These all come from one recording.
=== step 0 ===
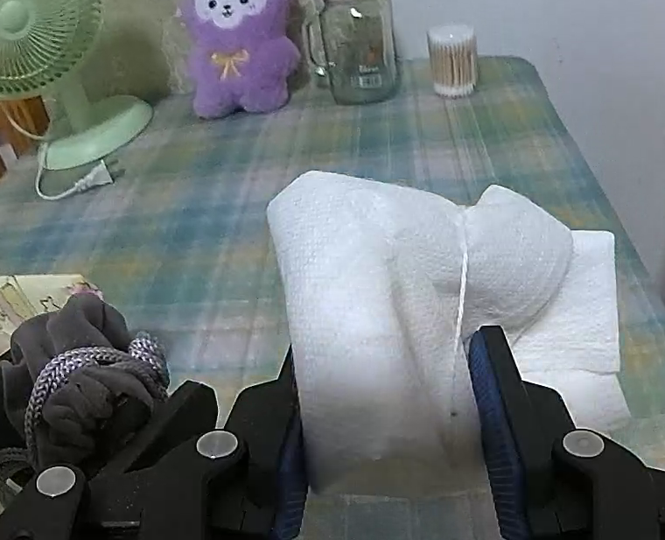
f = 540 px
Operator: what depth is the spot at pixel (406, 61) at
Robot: Seen from the camera, the spot at pixel (406, 61) lies at a depth of 68.4 cm.
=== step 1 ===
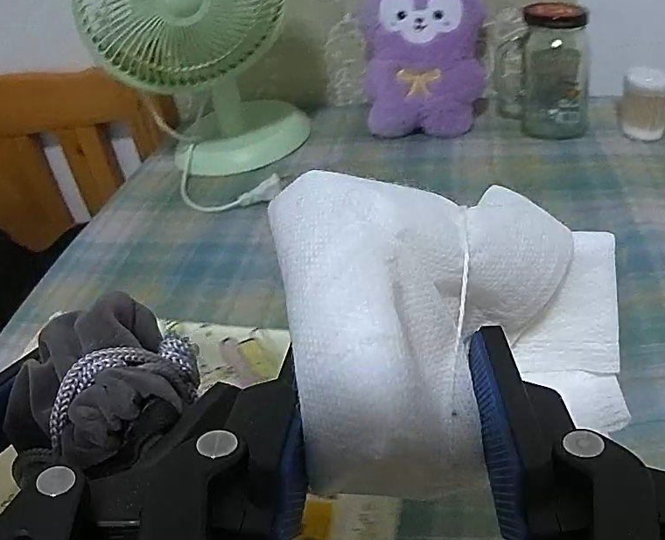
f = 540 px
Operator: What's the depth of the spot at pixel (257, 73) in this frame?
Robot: Relative to the camera, the spot at pixel (257, 73) sits at a depth of 70.3 cm.
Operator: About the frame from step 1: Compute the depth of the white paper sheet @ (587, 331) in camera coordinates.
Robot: Seen from the camera, the white paper sheet @ (587, 331) lies at a depth of 12.6 cm.
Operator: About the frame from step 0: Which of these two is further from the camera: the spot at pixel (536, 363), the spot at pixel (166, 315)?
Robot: In terms of distance to the camera, between the spot at pixel (536, 363) and the spot at pixel (166, 315) the larger belongs to the spot at pixel (166, 315).
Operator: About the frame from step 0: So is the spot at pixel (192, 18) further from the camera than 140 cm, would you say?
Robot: no
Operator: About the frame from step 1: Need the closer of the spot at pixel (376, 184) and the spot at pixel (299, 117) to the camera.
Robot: The spot at pixel (376, 184) and the spot at pixel (299, 117) differ in depth, and the closer of them is the spot at pixel (376, 184).
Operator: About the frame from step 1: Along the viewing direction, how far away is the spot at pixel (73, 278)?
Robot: The camera is separated from the spot at pixel (73, 278) by 49.3 cm.
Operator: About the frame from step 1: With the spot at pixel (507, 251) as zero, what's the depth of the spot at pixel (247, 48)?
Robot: Behind the spot at pixel (507, 251), at a greater camera distance, sits the spot at pixel (247, 48), by 39.6 cm.
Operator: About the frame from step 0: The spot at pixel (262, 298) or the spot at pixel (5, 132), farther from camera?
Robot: Given the spot at pixel (262, 298) and the spot at pixel (5, 132), the farther one from the lens is the spot at pixel (5, 132).
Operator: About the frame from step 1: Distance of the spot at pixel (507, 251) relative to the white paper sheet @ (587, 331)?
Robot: The real-world distance between the white paper sheet @ (587, 331) and the spot at pixel (507, 251) is approximately 3.6 cm.
